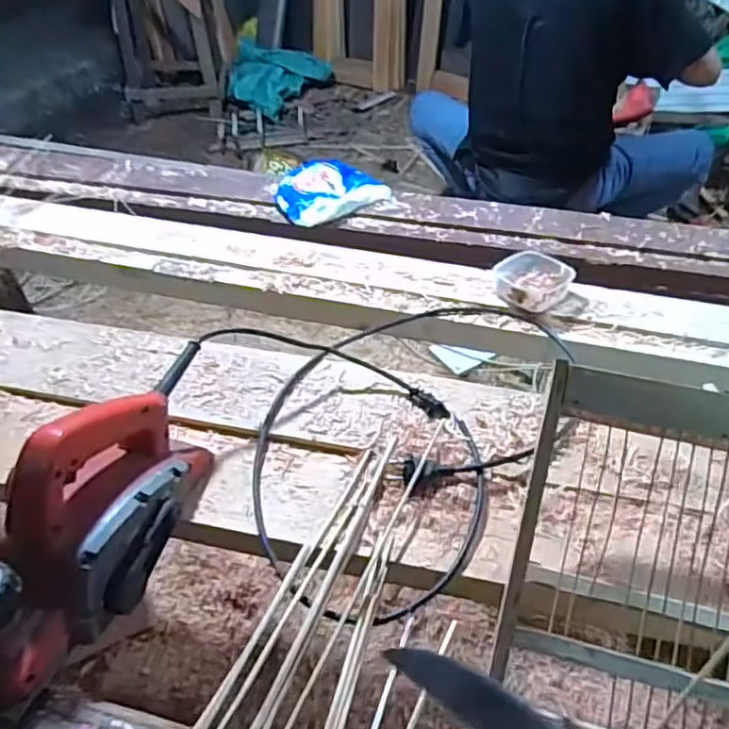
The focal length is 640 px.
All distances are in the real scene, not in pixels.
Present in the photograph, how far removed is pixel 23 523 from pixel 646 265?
2.740 feet

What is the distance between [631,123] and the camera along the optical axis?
1880 millimetres

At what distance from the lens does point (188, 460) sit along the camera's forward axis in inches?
26.65

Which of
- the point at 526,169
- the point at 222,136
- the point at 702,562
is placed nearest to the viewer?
the point at 702,562

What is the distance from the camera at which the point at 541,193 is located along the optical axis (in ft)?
5.187

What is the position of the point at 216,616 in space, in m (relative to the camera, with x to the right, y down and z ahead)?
(-0.210, 0.364, 0.985)

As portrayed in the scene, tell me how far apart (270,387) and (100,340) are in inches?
9.55

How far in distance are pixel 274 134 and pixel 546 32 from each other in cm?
161.7

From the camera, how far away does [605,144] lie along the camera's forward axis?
1.493 metres

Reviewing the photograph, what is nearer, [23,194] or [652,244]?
[652,244]

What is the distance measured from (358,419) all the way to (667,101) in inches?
83.79

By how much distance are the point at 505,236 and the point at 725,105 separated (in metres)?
1.758

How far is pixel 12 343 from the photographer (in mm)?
871

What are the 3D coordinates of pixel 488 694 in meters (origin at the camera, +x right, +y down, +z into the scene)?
(0.046, 0.121, 0.239)

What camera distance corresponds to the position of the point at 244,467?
2.320 ft

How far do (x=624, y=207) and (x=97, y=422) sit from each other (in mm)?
1514

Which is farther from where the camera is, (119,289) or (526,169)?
(119,289)

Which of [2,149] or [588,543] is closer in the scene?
[588,543]

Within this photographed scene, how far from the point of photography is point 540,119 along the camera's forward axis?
145.7 cm

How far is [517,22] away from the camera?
1.354m

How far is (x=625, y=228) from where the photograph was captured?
97.7 centimetres

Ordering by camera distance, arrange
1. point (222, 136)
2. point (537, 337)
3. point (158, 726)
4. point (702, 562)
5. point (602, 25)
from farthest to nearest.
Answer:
point (222, 136)
point (602, 25)
point (537, 337)
point (702, 562)
point (158, 726)

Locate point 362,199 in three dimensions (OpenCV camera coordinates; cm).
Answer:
(-0.1, -28.1, 108.1)
